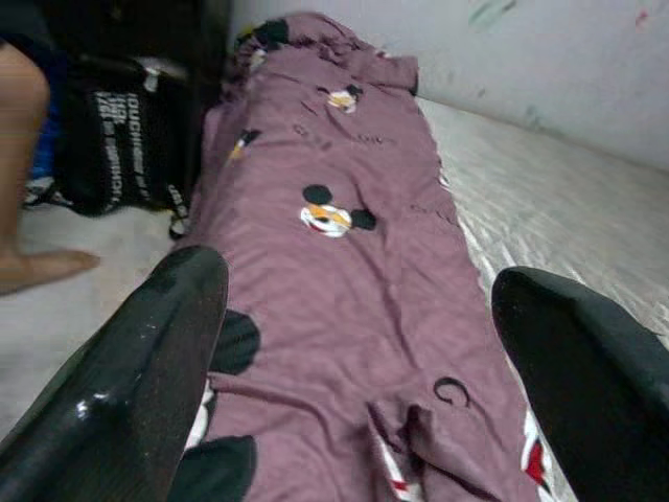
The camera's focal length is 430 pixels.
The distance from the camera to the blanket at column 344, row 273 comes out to sixty-two centimetres.
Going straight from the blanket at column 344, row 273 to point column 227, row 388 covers twenty-four centimetres.
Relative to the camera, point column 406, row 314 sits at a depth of fifty-eight centimetres.
